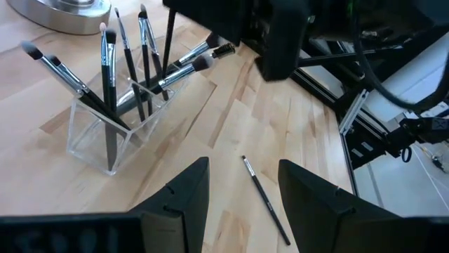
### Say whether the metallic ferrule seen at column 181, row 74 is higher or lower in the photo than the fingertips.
Higher.

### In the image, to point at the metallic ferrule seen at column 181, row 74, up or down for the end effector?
Up.

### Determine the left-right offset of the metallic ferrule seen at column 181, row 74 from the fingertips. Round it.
Left: 7 cm.

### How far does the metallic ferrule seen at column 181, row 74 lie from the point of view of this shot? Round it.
28 cm.

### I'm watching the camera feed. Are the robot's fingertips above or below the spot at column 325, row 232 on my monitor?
Above.

